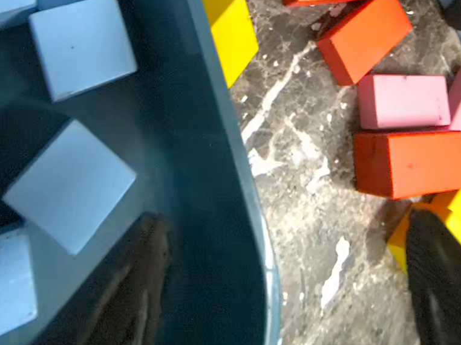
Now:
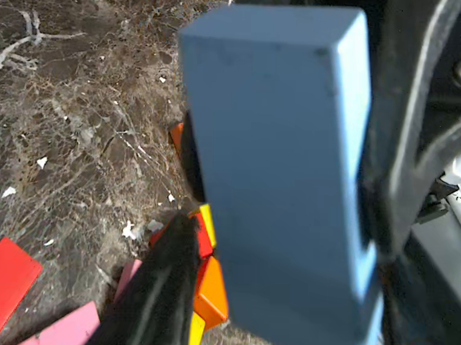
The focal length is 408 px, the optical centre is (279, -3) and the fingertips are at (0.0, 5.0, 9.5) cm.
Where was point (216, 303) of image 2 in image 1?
out of view
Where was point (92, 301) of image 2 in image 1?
[436, 76]
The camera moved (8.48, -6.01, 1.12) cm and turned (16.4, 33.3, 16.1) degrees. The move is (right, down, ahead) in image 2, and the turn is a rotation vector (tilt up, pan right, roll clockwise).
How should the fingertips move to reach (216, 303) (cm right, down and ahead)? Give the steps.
In image 1: out of view, so can't triangulate
Depth ≈ 29.2 cm
Right of the camera ≈ -4.5 cm
Down from the camera ≈ 20.6 cm
Offset = (right, down, depth) − fingertips = (-4.5, 20.6, 29.2) − (0.0, 5.0, 9.5) = (-4.5, 15.6, 19.7) cm
Would closing now pinch that exact spot? no
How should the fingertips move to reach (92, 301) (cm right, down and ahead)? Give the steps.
In image 1: (436, 76)
Lens distortion: small
Without the rotation = (436, 76) rotated by (-16.4, -33.3, -16.1) degrees = (228, 184)
Shift in x = 228 − 92 = 136 px
Pixels from centre = 228 − 279 = -51 px
Depth = (focal length × move right − pixels from centre × move ahead) / shift = (408 × 8.48 − (-51) × 1.12) / 136 = (3459.84 − (-57.12)) / 136 = 3516.96 / 136 = 25.9 cm
Right of the camera ≈ -11.9 cm
Down from the camera ≈ 18.2 cm
Offset = (right, down, depth) − fingertips = (-11.9, 18.2, 25.9) − (0.0, 5.0, 9.5) = (-11.9, 13.2, 16.4) cm
Would closing now pinch that exact spot? no
